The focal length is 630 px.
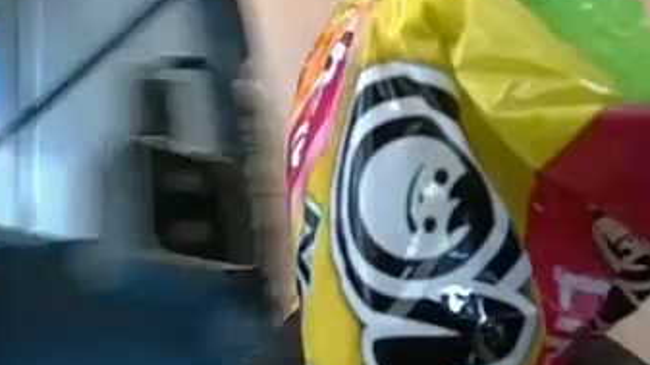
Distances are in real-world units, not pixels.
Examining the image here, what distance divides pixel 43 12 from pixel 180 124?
231.9 centimetres

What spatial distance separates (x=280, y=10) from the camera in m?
0.257

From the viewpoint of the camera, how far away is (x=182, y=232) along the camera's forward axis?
0.200m

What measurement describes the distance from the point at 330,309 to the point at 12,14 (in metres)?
2.708

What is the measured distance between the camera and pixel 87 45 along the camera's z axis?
6.564 ft

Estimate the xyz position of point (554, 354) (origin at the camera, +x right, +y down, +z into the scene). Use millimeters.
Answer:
(23, 17, 61)

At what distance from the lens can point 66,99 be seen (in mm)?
1997

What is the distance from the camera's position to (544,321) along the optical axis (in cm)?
6.0

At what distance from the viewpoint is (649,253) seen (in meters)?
0.060

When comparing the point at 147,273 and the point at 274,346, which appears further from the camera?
the point at 147,273

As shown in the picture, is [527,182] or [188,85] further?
[188,85]

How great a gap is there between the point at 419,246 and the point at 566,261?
14 mm

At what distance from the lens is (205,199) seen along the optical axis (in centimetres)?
21.5

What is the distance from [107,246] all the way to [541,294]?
15.2 centimetres

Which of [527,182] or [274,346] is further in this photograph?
[274,346]

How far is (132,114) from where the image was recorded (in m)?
0.226

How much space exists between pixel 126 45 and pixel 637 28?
191.2 cm

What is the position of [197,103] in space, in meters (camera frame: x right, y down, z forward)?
(-0.052, -0.032, 0.261)

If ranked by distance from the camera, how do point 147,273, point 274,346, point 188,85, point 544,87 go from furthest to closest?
point 188,85 > point 147,273 > point 274,346 > point 544,87

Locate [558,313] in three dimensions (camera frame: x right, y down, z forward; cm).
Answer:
(2.3, 1.3, 6.0)

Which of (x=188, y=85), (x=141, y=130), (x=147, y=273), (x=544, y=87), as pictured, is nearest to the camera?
(x=544, y=87)

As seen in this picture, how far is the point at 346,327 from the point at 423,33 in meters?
0.030

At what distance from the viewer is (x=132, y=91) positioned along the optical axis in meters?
0.234
